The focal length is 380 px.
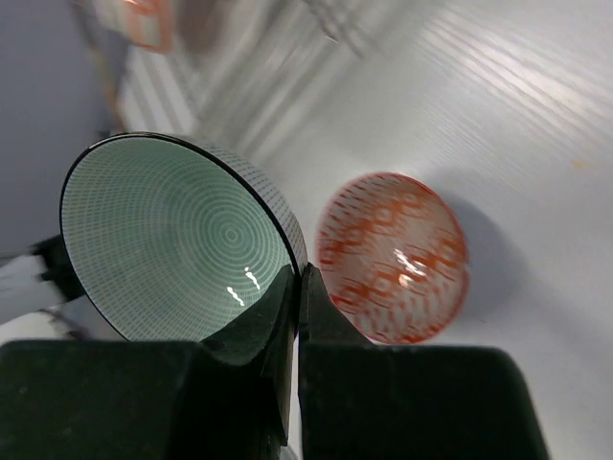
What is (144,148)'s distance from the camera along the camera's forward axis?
0.147 m

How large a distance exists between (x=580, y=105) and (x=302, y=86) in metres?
0.226

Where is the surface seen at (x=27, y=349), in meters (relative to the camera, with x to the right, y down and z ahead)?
(-0.026, 0.011, 0.034)

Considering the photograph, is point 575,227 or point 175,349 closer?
point 175,349

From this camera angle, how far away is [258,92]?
15.63 inches

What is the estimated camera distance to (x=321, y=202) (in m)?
0.356

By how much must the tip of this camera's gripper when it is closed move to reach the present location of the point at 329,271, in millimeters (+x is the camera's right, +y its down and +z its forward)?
(17, 14, 138)

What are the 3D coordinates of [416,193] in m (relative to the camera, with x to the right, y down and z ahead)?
(0.068, -0.023, 0.251)

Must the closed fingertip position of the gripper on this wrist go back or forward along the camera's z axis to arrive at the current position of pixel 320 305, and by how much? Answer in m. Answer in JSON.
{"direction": "back", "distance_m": 0.048}

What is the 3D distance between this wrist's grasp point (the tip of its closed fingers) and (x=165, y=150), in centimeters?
7.3

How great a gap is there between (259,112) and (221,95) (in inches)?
2.72

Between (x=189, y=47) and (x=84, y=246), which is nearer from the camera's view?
(x=84, y=246)

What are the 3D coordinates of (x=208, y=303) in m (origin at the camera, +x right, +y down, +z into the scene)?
(-0.055, 0.039, 0.196)

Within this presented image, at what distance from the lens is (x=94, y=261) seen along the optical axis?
17.5 cm

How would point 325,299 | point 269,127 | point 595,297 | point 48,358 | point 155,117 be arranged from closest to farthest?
point 48,358 → point 325,299 → point 595,297 → point 269,127 → point 155,117

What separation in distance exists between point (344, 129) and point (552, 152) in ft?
0.529

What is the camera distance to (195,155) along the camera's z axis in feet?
0.506

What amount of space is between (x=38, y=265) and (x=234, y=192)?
445 millimetres

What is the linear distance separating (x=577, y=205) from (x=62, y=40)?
0.708 meters

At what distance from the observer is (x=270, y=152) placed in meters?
0.395

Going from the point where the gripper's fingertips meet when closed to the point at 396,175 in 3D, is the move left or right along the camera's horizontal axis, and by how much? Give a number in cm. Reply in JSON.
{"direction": "right", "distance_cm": 5.7}

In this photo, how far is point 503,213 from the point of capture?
0.252m

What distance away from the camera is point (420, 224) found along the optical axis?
0.891ft

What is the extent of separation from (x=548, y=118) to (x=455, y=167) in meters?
0.063

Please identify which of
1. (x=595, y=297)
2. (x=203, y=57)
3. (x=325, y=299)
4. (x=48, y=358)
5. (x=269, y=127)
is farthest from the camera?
(x=203, y=57)

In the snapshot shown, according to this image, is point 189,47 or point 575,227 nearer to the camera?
point 575,227

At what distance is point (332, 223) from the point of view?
284mm
